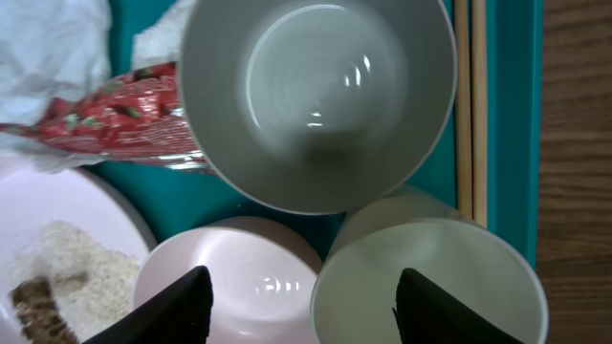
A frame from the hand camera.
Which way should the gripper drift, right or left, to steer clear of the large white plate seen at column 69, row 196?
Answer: Right.
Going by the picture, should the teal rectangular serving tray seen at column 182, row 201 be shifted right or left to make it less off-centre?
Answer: Right.
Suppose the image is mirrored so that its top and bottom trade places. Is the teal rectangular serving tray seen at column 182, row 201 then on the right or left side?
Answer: Left.
